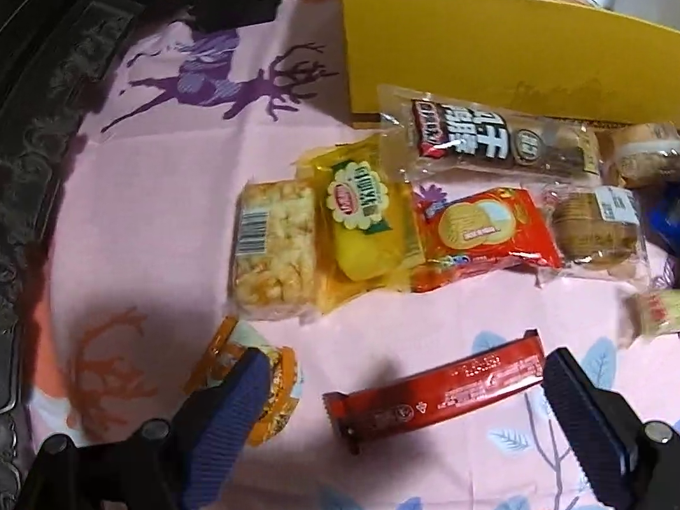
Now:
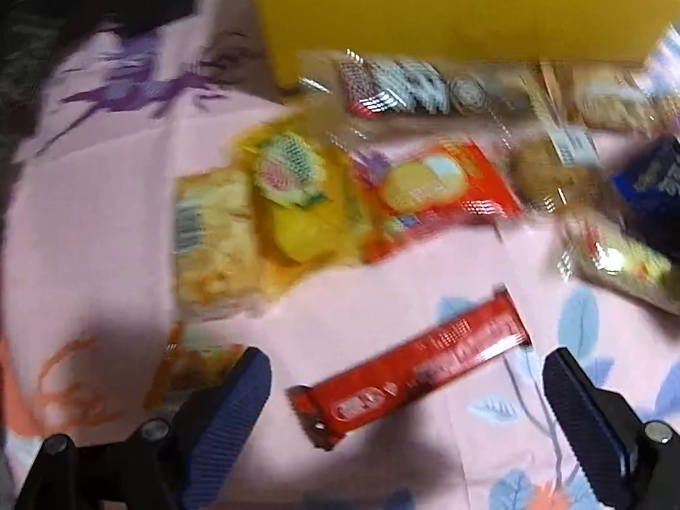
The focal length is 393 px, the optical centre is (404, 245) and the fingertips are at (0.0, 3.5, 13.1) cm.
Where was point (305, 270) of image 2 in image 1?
[358, 290]
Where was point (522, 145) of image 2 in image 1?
[569, 198]
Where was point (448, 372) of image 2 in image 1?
[475, 399]
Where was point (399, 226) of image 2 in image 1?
[451, 263]
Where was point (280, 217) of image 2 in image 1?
[341, 237]
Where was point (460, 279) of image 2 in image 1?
[498, 318]
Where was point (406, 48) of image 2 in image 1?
[477, 94]
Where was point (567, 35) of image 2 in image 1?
[624, 97]
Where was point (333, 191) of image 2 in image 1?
[394, 220]
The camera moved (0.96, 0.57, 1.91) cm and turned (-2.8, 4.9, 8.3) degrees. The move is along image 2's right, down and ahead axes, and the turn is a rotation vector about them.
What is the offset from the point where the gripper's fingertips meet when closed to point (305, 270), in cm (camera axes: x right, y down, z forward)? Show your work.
In image 1: (358, 290)
Lens distortion: small
With the camera's turn undone = (358, 290) rotated by (2.8, -4.9, -8.3) degrees = (330, 280)
Parallax in x = 330 - 305 = 25 px
Pixels from centre = 330 - 404 = -74 px
Depth = (focal length * move right - pixels from centre * move ahead) / parallax = (393 * 0.96 - (-74) * 1.91) / 25 = (377.28 - (-141.34)) / 25 = 518.62 / 25 = 20.7 cm
Right of the camera = (x - centre x) * depth / focal length = (305 - 404) * 20.7 / 393 = -5.2 cm
Down from the camera = (y - centre y) * depth / focal length = (270 - 245) * 20.7 / 393 = 1.3 cm
From the fingertips = (right, down, depth) - fingertips = (-5.2, 1.3, 20.7) - (0.0, 3.5, 13.1) = (-5.2, -2.2, 7.6) cm
If I closed now, would that point be between the fingertips? no
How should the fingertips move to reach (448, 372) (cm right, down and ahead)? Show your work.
In image 1: (475, 399)
Lens distortion: too large to triangulate
Estimated depth: about 18.3 cm
Right of the camera: about 2.1 cm
Down from the camera: about 6.1 cm
From the fingertips = (right, down, depth) - fingertips = (2.1, 6.1, 18.3) - (0.0, 3.5, 13.1) = (2.1, 2.6, 5.2) cm
If I closed now, would that point be between the fingertips? no
